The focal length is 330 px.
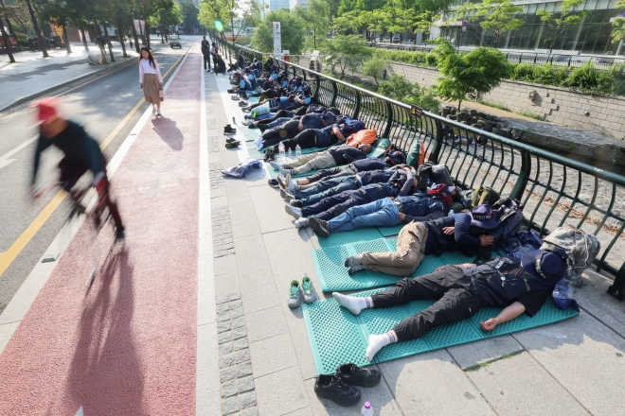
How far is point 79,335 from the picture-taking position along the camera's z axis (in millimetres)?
3172

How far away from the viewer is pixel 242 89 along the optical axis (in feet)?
50.2

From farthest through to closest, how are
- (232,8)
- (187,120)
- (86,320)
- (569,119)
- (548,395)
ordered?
(232,8), (569,119), (187,120), (86,320), (548,395)

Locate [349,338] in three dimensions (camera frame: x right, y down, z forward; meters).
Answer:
(0.36, 1.24, 3.11)

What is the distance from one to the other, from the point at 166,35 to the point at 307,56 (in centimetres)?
4772

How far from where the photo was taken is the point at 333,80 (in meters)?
9.89

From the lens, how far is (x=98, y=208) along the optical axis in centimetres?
459

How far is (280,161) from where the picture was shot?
7.04m

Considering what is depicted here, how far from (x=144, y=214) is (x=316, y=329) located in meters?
3.65

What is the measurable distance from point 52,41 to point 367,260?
55621 mm

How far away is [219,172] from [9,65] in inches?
1063

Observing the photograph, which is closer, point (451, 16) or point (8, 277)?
point (8, 277)

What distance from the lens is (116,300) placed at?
3592mm

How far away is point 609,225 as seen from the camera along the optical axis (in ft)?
21.6

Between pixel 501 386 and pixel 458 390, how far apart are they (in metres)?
0.37

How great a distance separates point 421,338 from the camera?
123 inches

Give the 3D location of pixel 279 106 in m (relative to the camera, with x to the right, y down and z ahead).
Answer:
(-1.09, -3.40, 10.91)

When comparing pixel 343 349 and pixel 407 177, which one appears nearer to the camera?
pixel 343 349

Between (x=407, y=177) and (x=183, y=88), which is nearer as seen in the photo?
(x=407, y=177)

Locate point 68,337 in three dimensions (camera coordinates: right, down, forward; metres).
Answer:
(-2.36, 1.25, 3.16)

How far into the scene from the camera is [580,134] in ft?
60.3

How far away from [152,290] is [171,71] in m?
24.7

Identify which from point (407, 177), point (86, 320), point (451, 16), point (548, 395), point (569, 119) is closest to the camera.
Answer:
point (548, 395)
